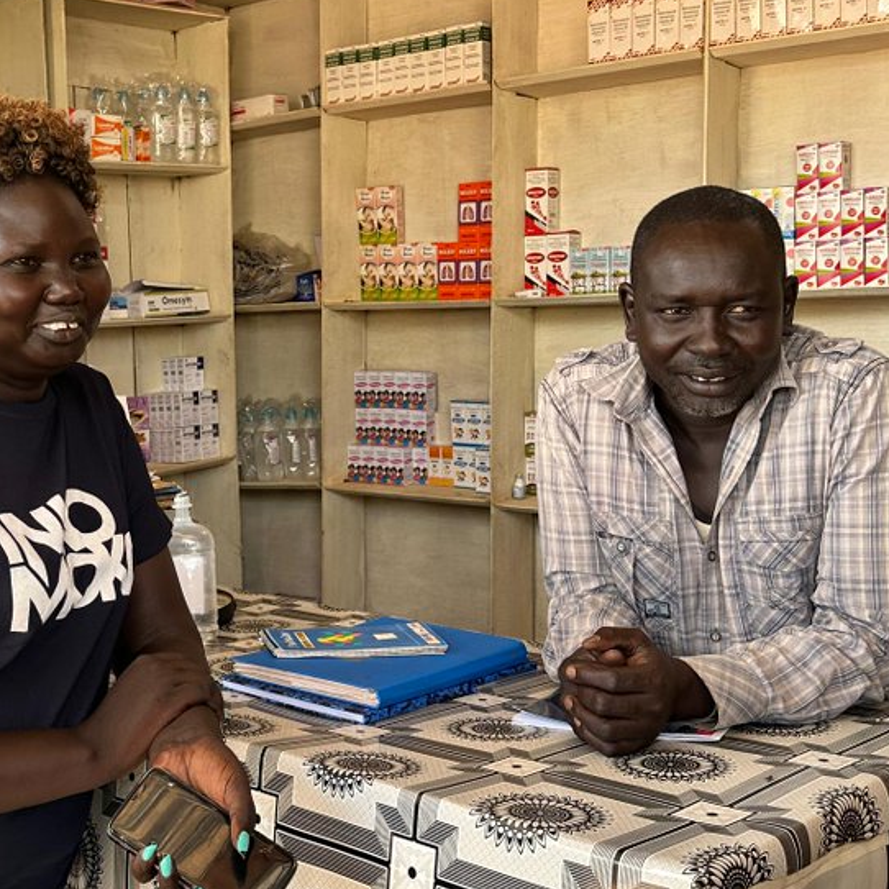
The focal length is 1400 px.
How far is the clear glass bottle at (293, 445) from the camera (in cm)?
516.8
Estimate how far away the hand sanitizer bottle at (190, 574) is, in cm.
214.3
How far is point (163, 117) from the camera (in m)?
4.88
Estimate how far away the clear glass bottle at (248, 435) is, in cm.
524.6
